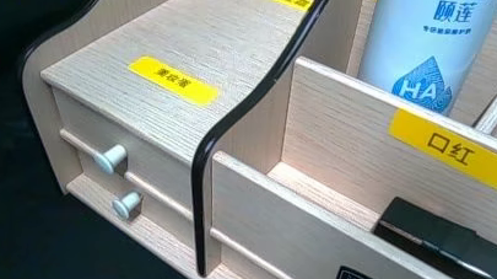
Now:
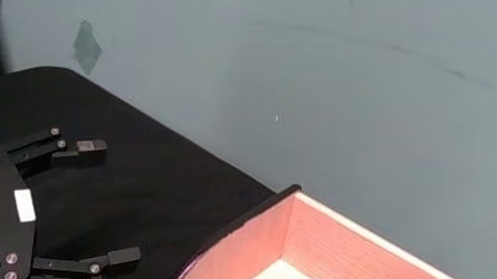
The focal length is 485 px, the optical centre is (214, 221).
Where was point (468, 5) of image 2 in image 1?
out of view
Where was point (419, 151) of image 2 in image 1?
out of view
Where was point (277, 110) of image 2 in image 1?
out of view
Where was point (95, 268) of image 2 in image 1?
out of view
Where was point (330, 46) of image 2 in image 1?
out of view
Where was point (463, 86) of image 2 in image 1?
out of view
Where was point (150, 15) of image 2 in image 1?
out of view
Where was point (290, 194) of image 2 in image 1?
out of view
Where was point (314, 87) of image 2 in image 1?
out of view
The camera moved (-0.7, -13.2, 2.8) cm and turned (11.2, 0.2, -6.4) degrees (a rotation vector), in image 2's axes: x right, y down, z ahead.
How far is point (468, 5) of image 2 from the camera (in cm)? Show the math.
Match in image 1: out of view, so can't triangulate
Estimated depth ≈ 32.8 cm
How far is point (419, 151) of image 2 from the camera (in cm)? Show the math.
Match in image 1: out of view, so can't triangulate
Estimated depth ≈ 39.7 cm
